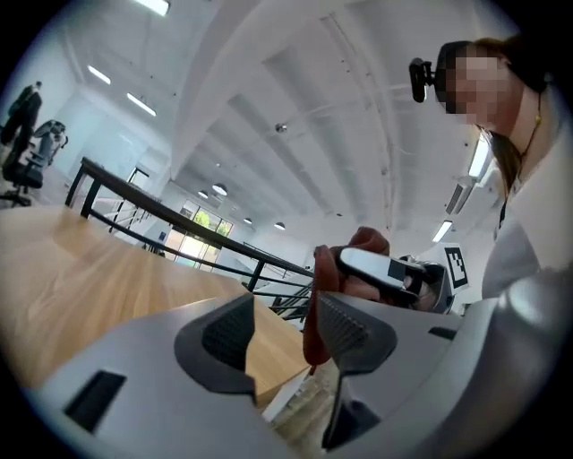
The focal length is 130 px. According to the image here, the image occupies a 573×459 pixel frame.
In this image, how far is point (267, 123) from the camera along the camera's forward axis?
2974mm

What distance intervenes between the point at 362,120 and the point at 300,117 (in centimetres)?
131.0

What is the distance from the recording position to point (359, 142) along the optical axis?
2442mm

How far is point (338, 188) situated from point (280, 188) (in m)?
2.382

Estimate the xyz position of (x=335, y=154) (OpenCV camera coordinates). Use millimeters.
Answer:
(1257, -1846, 3112)

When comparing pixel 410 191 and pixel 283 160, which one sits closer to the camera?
pixel 410 191

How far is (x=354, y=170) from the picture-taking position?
10.851ft

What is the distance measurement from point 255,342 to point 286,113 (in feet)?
11.955

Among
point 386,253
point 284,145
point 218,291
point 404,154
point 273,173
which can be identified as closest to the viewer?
point 386,253

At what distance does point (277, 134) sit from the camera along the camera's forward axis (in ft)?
10.668

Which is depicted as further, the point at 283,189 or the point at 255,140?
the point at 283,189

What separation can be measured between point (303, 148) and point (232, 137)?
8.104ft

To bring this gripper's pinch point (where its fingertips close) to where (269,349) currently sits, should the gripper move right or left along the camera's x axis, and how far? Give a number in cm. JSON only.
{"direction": "left", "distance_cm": 6.6}

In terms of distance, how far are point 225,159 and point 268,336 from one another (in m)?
5.995

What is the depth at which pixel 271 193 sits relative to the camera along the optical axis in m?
6.071

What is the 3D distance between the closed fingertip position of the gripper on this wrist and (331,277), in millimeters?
48

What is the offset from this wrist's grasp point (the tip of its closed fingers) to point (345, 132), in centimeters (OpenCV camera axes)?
(124.2, -205.7, 228.5)

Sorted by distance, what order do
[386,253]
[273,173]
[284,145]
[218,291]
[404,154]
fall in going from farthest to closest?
[273,173]
[284,145]
[404,154]
[218,291]
[386,253]

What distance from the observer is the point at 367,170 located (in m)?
3.071

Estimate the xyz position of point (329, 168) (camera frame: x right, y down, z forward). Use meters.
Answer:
(1.285, -1.697, 3.689)

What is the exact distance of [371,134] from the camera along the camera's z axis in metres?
2.123

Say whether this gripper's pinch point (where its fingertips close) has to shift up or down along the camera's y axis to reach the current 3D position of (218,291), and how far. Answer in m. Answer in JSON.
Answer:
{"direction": "down", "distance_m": 0.316}

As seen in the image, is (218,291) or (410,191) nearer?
(218,291)

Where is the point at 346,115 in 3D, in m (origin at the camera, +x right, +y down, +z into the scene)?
(1.156, -2.121, 2.015)

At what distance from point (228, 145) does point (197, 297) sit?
5297 mm

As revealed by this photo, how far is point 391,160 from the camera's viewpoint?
2.401 meters

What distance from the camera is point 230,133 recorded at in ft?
12.225
